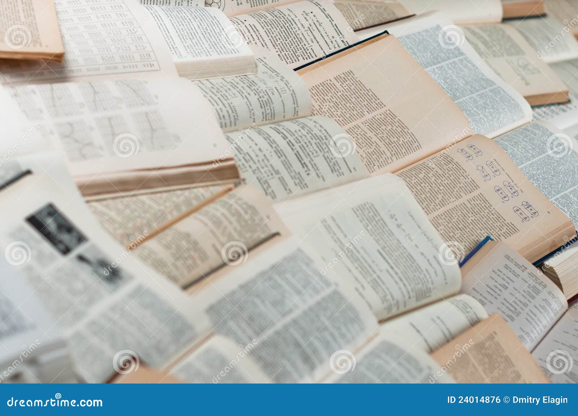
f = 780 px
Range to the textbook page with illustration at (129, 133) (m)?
0.667 meters
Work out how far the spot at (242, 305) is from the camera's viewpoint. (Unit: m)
0.619 meters
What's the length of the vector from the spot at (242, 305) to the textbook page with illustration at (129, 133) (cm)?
18.0 centimeters
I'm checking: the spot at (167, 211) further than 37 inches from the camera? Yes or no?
no
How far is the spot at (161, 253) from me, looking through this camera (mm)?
615 millimeters
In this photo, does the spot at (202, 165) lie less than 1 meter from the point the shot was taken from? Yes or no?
yes
